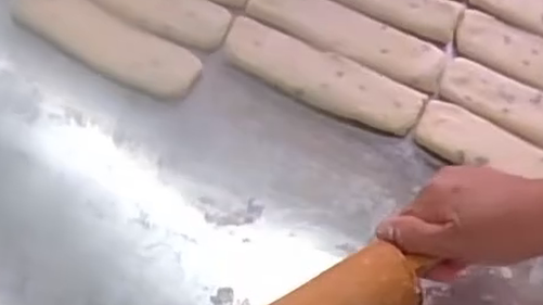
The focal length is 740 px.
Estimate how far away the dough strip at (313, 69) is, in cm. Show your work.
Edge pixels: (226, 37), (418, 119)
True span: about 18.4 cm
Span in pixels = sqrt((418 - 226)^2 + (119 - 37)^2) = 209 px
Distance = focal length * true span / span in pixels = 740 * 18.4 / 209 = 65.1 cm
